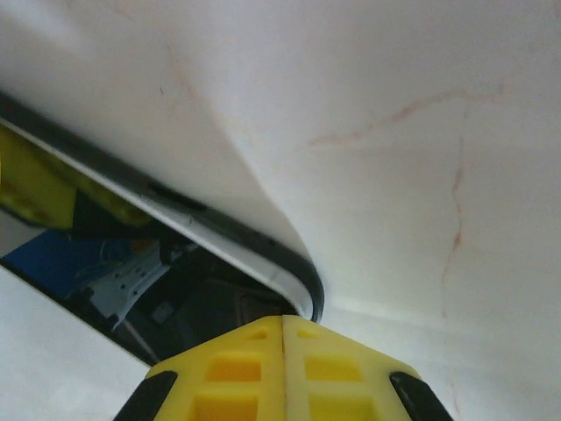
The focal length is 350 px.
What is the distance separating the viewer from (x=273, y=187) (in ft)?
0.322

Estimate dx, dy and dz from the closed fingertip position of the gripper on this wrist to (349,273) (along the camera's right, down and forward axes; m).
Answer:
(0.019, -0.015, 0.007)

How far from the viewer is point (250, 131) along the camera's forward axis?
94 mm

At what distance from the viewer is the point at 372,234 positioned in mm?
94

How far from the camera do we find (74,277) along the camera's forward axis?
0.418 ft

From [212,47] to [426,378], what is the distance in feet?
0.376

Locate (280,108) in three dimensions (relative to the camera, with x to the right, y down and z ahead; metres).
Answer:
(0.000, -0.026, 0.088)

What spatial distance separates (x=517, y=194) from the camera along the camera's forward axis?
0.078m

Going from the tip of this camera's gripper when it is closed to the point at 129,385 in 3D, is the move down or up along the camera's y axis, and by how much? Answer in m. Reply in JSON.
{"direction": "down", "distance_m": 0.052}

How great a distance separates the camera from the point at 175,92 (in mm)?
97

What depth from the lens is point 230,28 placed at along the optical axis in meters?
0.085

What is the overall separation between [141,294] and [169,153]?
0.171 ft

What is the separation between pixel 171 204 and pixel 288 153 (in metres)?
0.043

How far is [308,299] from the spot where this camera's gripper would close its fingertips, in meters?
0.012

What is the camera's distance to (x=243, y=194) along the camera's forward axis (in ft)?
0.335

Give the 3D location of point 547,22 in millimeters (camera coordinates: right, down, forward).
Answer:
(51, -36, 65)

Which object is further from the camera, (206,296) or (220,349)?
(206,296)

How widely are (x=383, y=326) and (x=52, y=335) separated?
0.542ft

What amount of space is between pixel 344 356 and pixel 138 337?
8.7 centimetres

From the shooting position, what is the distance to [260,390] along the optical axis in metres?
0.059

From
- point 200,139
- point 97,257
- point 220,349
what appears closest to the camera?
point 220,349

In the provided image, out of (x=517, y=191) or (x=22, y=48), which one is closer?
(x=517, y=191)

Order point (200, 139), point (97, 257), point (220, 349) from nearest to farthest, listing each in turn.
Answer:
point (220, 349), point (200, 139), point (97, 257)

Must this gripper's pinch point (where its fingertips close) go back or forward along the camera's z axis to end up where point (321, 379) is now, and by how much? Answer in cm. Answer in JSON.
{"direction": "back", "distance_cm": 2.0}

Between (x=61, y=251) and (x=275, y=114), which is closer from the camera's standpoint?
(x=275, y=114)

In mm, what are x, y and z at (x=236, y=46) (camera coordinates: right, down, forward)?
(-11, -41, 86)

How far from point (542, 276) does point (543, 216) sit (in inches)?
0.64
